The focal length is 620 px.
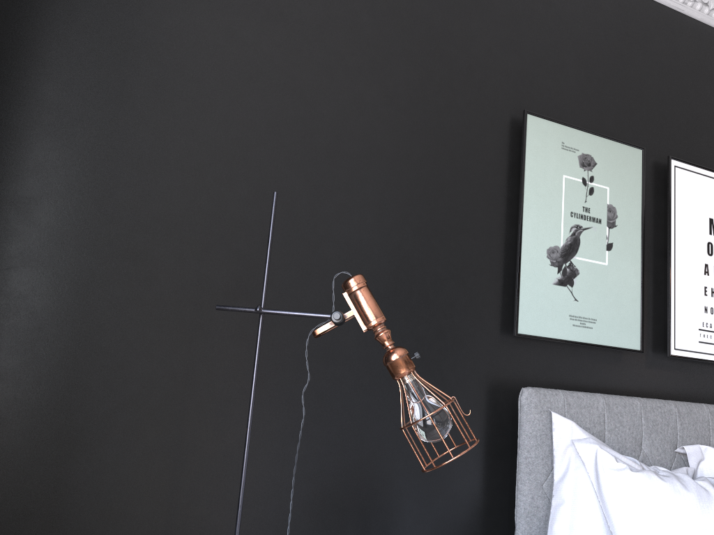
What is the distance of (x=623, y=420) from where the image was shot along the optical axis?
9.23ft

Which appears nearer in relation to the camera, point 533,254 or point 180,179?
point 180,179

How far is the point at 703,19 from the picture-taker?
3627 mm

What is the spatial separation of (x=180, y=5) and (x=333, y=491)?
1.95 metres

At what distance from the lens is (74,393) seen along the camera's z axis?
2049 millimetres

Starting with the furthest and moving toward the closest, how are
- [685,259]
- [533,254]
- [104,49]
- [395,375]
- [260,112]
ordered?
[685,259]
[533,254]
[260,112]
[104,49]
[395,375]

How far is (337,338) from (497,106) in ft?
4.52

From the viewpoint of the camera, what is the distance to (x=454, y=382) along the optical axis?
266 centimetres

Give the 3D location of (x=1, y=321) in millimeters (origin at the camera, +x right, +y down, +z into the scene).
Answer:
(-1142, 134, 1986)

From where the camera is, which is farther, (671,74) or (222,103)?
(671,74)

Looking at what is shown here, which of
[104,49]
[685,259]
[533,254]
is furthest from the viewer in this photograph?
[685,259]

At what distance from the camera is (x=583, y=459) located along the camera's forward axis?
2.48 m

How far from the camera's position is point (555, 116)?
308 cm

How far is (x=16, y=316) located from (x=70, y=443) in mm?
449

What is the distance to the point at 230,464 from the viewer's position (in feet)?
7.32

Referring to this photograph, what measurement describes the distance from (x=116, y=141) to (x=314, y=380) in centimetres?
114

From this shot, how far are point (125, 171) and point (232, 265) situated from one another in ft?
1.65

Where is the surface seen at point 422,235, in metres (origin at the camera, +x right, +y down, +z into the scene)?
(0.28, -0.19, 2.68)

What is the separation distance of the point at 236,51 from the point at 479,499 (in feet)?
6.90

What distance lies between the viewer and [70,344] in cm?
206

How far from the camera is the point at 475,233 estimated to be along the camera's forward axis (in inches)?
110

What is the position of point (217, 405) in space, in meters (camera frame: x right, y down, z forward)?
(-0.51, 0.45, 2.24)

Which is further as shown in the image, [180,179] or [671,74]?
[671,74]
